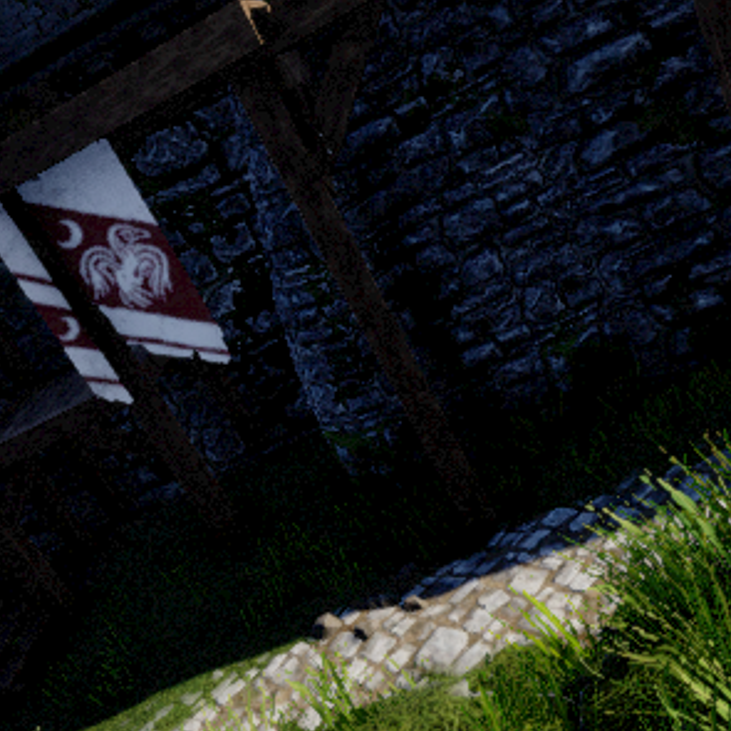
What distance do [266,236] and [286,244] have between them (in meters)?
0.48

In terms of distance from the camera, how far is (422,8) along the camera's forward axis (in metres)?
9.33

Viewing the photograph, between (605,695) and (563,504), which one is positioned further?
(563,504)

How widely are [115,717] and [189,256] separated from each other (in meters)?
7.39

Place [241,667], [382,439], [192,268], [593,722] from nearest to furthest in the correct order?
[593,722]
[241,667]
[382,439]
[192,268]

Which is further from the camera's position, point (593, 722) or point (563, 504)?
point (563, 504)

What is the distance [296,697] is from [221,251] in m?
7.92

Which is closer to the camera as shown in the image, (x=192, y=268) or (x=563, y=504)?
(x=563, y=504)

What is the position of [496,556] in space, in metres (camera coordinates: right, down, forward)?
(1.38, 2.04, 8.49)

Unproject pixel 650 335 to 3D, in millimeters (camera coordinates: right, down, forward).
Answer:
(3493, -357, 9924)

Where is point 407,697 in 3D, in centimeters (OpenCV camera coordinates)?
(25, 208, 494)

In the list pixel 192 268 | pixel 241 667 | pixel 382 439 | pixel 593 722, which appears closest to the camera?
pixel 593 722

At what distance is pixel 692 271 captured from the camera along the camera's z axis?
9641 millimetres

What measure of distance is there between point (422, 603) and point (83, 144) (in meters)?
5.70

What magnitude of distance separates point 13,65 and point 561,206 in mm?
8403

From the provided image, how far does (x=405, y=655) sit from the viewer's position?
7671mm

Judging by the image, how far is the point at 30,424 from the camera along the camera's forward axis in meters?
10.9

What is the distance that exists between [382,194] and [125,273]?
3316 mm

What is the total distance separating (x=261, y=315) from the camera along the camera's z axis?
13947 mm

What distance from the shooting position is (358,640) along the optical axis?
8.16 m

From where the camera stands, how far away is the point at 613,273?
32.2 feet

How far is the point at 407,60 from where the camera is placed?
31.2ft

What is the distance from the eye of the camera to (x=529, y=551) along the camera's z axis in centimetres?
826
